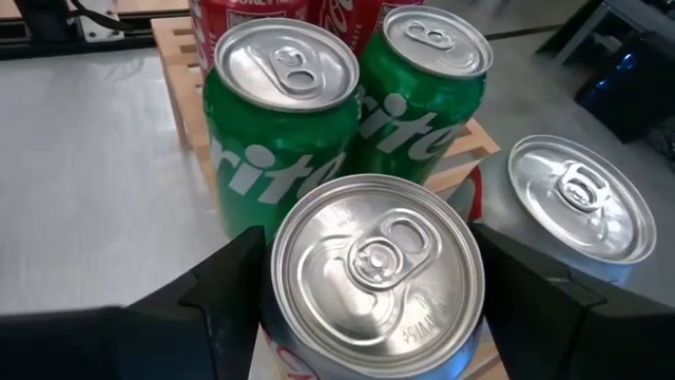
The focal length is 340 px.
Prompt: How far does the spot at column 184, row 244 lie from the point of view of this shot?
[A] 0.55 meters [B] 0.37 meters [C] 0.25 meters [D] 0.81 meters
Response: B

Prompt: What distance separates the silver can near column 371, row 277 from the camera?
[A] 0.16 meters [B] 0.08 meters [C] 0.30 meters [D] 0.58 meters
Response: B

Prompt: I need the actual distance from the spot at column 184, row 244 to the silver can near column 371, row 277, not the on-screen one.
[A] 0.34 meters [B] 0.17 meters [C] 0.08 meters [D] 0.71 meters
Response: A

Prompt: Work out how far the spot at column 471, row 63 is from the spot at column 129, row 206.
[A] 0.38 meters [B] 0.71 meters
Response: A

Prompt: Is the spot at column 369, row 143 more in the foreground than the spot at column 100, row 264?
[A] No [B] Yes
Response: B

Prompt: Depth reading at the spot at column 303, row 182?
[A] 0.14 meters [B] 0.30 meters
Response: A

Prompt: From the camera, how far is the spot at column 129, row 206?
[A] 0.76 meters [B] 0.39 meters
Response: B

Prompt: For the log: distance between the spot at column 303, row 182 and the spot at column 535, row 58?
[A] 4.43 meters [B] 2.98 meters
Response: B

